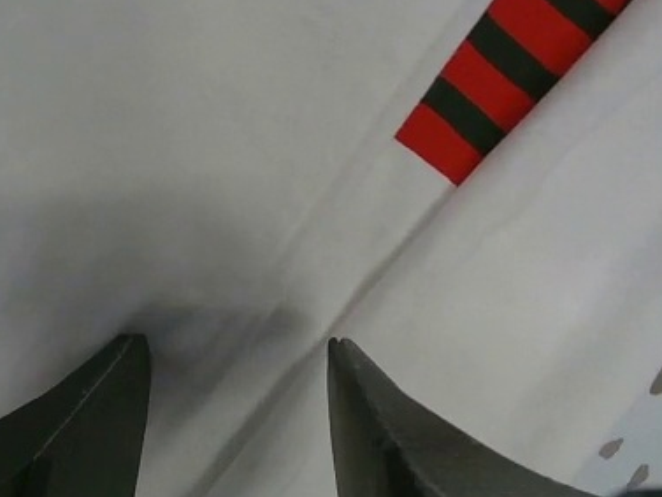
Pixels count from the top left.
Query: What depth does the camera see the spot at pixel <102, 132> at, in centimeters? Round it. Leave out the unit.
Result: 13
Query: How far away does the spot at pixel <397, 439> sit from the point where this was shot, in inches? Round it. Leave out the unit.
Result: 4
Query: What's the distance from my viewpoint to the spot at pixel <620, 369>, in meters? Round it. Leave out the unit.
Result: 0.22
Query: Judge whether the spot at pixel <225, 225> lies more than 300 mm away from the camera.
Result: no
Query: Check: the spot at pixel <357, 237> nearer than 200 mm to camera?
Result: yes
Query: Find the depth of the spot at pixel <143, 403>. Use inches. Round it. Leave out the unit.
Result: 5
